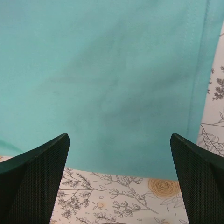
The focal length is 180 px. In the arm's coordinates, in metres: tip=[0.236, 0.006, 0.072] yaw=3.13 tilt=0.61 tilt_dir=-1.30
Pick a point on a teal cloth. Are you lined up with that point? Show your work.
Teal cloth: pixel (112, 69)
Spot straight below the gripper: (130, 115)
Error right in the image: about -0.022 m
Error up in the image: about 0.050 m
Image right, in the arm's axes = (cos(yaw), sin(yaw)) = (cos(3.13), sin(3.13)) = (-1.000, 0.012)
Image up, in the arm's axes = (-sin(yaw), cos(yaw)) = (-0.012, -1.000)
Move = error right * image right + error up * image up = -0.022 * (-1.000, 0.012) + 0.050 * (-0.012, -1.000) = (0.021, -0.050) m
Target = tip + move = (0.236, 0.006) + (0.021, -0.050) = (0.257, -0.044) m
Length of the move = sqrt(0.021^2 + (-0.050)^2) = 0.054 m
Lined up (within 0.02 m)? 0.054 >= 0.02, so no
